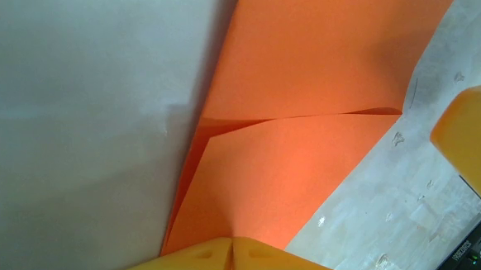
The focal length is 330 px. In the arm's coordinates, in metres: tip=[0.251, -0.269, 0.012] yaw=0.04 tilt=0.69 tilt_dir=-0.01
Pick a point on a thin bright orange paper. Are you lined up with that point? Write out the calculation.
Thin bright orange paper: at (340, 12)
Going straight down, the gripper lands at: (227, 250)
Gap right in the image: about 0.035 m
Gap up in the image: about 0.063 m
Image right, in the arm's axes = (cos(yaw), sin(yaw)) = (cos(0.04), sin(0.04)) = (0.999, 0.040)
Image up, in the arm's axes = (-sin(yaw), cos(yaw)) = (-0.040, 0.999)
Move = gap right * image right + gap up * image up = 0.035 * (0.999, 0.040) + 0.063 * (-0.040, 0.999) = (0.032, 0.064) m
Target = tip + move = (0.251, -0.269) + (0.032, 0.064) = (0.283, -0.205) m
Distance to move = sqrt(0.032^2 + 0.064^2) = 0.072 m
Lined up (within 0.02 m)? 0.072 >= 0.02, so no
